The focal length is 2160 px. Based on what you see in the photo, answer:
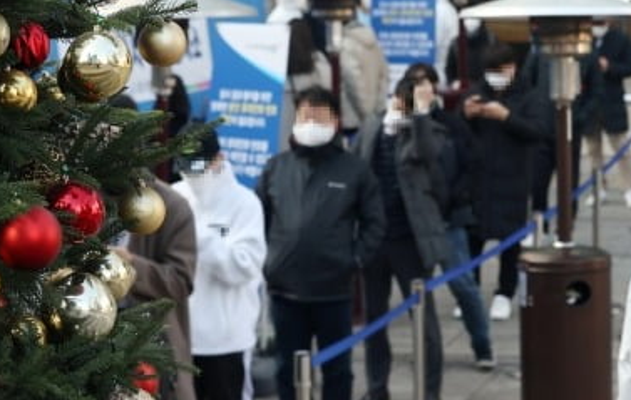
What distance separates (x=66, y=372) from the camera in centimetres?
416

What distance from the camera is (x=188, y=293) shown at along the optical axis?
9.37 metres

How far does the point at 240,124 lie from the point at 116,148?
9.39m

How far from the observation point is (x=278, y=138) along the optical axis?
13.7 metres

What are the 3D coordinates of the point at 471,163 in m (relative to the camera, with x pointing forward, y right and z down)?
(13.49, 0.97, -0.23)

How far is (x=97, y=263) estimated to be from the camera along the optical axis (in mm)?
4494

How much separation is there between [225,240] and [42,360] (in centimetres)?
622

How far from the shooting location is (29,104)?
4.14 meters

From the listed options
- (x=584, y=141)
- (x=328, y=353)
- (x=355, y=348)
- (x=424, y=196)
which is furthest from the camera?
(x=584, y=141)

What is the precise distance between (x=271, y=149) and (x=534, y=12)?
10.2 ft

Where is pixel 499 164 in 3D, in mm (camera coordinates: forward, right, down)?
(14589, 1245, -238)

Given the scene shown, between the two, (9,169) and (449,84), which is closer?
(9,169)

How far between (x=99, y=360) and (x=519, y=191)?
1069cm

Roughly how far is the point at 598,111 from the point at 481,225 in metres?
4.90

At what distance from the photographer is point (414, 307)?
10.6 metres

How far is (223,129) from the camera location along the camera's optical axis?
1374 cm

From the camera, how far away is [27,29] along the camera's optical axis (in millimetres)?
4237

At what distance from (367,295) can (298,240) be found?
165cm

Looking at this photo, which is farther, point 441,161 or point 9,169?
point 441,161

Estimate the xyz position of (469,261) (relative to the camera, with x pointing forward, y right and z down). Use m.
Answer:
(13.16, 0.94, 0.38)

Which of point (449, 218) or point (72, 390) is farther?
point (449, 218)

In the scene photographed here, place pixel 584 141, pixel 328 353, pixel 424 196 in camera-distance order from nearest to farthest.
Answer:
pixel 328 353 < pixel 424 196 < pixel 584 141

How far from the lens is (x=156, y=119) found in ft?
14.4
